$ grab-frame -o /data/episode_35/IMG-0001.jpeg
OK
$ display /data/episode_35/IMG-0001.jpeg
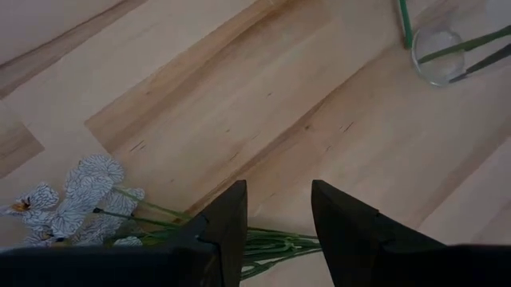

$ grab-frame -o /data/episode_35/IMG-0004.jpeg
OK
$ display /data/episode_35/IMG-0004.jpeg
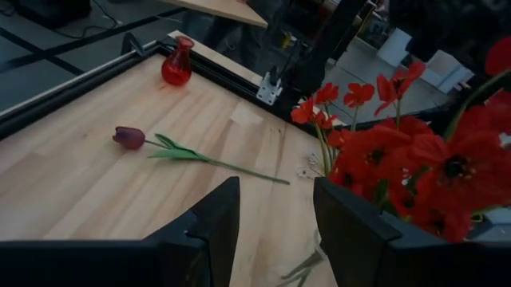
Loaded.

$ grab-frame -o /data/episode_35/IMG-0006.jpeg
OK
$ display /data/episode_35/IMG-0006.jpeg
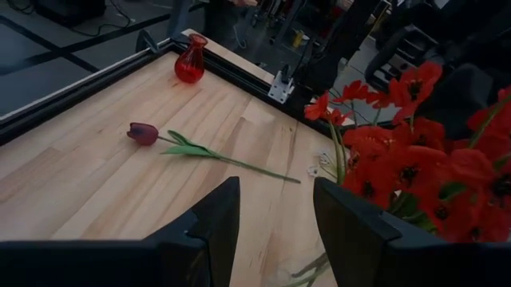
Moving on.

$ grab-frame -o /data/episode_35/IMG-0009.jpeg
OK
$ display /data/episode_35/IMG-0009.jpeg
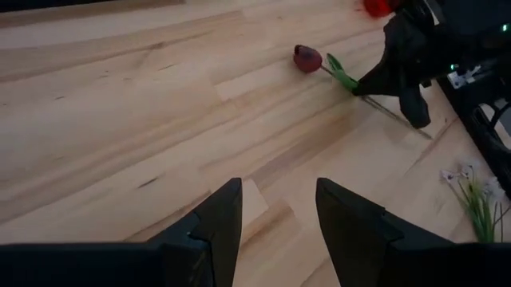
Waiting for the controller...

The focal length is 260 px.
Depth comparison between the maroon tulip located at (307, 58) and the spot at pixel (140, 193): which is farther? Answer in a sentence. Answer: Looking at the maroon tulip located at (307, 58) and the spot at pixel (140, 193), the one further back is the maroon tulip located at (307, 58).
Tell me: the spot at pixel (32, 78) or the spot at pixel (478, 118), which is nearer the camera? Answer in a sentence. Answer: Weighing the spot at pixel (32, 78) against the spot at pixel (478, 118) for camera distance, the nearer is the spot at pixel (32, 78).
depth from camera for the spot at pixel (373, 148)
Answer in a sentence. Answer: The spot at pixel (373, 148) has a depth from the camera of 42 cm.
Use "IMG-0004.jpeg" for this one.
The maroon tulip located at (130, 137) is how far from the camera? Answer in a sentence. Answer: The range from the camera to the maroon tulip located at (130, 137) is 42 cm.
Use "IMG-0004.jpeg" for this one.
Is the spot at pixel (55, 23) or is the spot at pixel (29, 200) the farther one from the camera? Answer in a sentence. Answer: Of the spot at pixel (55, 23) and the spot at pixel (29, 200), the camera is farther from the spot at pixel (55, 23).
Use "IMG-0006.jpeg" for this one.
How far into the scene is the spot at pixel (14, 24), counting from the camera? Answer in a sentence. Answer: The photo places the spot at pixel (14, 24) at a depth of 177 cm.
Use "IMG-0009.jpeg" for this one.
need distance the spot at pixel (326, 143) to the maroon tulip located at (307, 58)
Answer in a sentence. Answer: Measured in 3D, the distance from the spot at pixel (326, 143) to the maroon tulip located at (307, 58) is 13 cm.
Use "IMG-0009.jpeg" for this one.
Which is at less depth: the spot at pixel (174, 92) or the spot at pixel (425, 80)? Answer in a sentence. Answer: Weighing the spot at pixel (174, 92) against the spot at pixel (425, 80) for camera distance, the nearer is the spot at pixel (174, 92).
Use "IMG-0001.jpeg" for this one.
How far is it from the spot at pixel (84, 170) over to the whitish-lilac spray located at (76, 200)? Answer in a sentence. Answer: Going straight from the spot at pixel (84, 170) to the whitish-lilac spray located at (76, 200) covers 2 cm.
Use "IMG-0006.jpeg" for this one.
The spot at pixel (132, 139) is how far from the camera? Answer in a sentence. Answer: Seen from the camera, the spot at pixel (132, 139) lies at a depth of 43 cm.
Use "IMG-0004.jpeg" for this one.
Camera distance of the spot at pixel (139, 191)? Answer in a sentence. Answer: The camera sees the spot at pixel (139, 191) at a depth of 38 cm.
